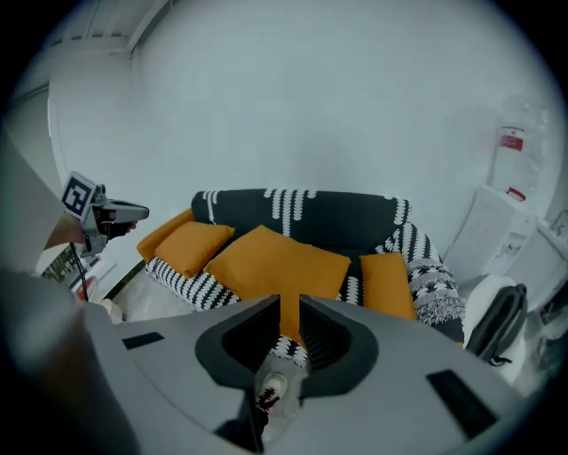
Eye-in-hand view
How far is the point at (237,149) from where the picture was taken? Use a full sentence. The depth of the point at (237,149) is 71.9 cm.
How far is the point at (308,107) from where the picture was taken? Use a full sentence. The depth of the point at (308,107) is 47.9 cm.
How far is the point at (243,222) from where the picture was taken? Use a full sentence. The depth of the point at (243,222) is 88.8 cm.
